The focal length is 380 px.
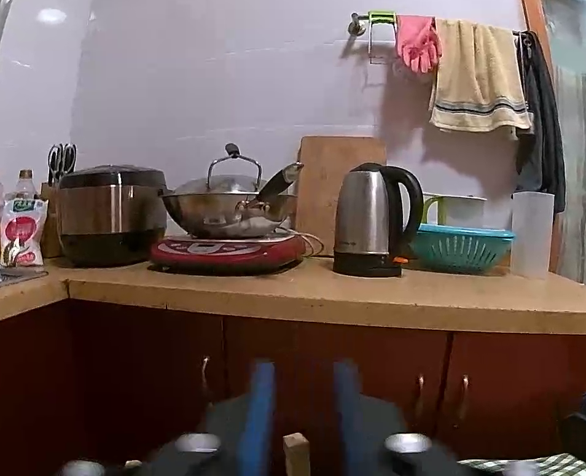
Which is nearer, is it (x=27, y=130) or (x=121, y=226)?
(x=121, y=226)

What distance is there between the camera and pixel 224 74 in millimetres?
1172

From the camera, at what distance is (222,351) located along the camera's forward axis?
24.01 inches

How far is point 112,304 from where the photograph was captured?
0.653 metres

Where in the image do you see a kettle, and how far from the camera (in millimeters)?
(375, 220), 750 millimeters

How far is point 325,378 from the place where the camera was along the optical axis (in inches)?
22.57

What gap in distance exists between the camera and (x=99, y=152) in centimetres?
128.3

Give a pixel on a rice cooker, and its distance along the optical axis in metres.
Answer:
(110, 216), 0.798 metres

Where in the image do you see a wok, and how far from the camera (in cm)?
(230, 204), 78.0 cm

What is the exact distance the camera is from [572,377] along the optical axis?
49.1cm

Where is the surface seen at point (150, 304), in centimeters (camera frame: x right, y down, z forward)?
(-25.0, 11.2, 62.4)

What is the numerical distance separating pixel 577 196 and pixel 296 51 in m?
1.183

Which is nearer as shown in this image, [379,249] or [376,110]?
[379,249]

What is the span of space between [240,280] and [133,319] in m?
0.215

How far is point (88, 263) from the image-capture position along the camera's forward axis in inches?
31.64

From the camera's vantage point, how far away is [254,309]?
583 mm

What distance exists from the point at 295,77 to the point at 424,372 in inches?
37.34

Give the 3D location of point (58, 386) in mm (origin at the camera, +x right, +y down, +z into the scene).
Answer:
(-483, 286, 620)

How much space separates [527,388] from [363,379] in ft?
0.946

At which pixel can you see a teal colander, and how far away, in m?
(460, 246), 0.790 m

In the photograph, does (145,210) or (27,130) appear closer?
(145,210)
